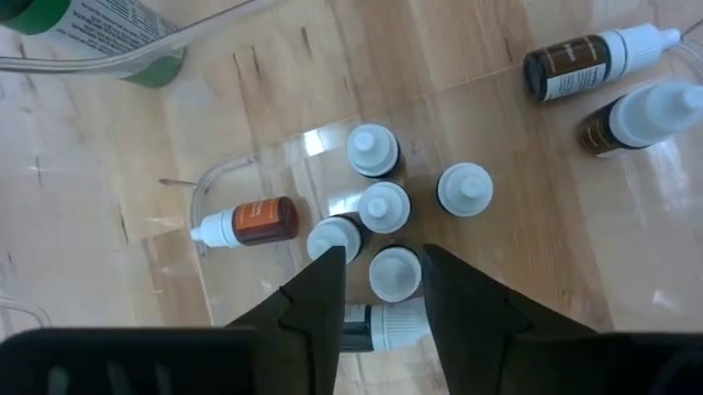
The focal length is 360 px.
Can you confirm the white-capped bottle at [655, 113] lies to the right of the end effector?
yes
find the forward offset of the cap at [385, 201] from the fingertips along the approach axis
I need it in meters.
0.019 m
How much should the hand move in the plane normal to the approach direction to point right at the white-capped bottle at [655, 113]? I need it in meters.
right by 0.081 m, up by 0.044 m
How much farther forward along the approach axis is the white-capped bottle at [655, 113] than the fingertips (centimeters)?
1.3 cm
